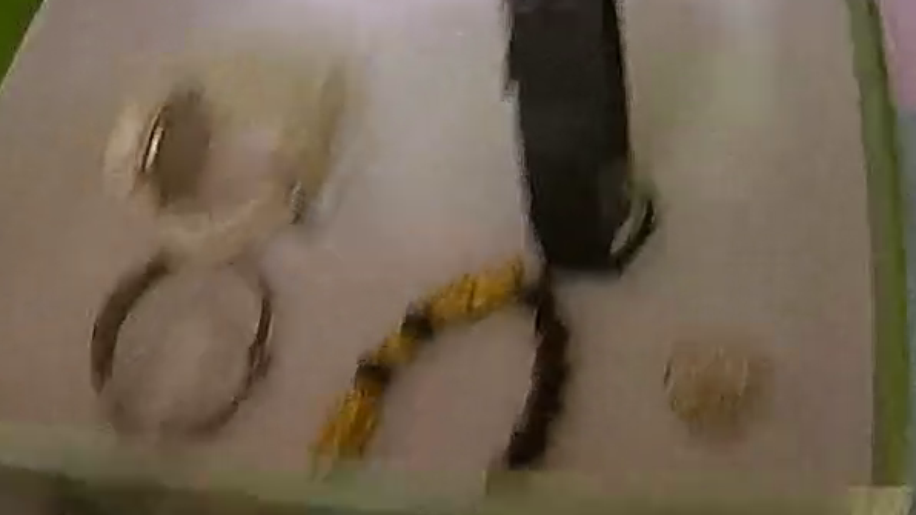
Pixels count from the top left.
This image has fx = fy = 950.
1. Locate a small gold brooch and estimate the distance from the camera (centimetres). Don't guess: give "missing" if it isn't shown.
(712, 382), 22 centimeters
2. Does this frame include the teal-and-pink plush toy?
No.
